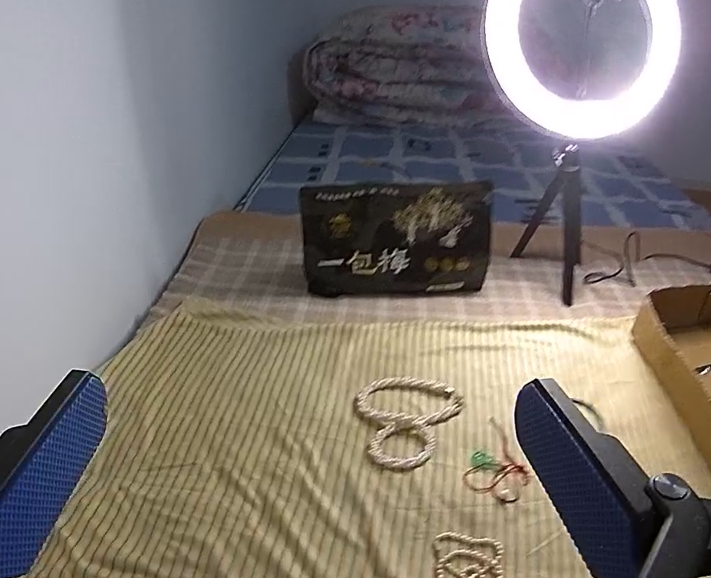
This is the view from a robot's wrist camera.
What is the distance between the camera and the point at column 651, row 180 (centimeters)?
About 104.9 cm.

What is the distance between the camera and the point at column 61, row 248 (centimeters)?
About 42.6 cm.

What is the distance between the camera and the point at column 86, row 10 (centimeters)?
About 39.5 cm.

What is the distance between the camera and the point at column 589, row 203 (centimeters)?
About 92.0 cm.

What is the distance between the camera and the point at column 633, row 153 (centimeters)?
About 121.2 cm.

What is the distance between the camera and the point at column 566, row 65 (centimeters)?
About 50.2 cm.

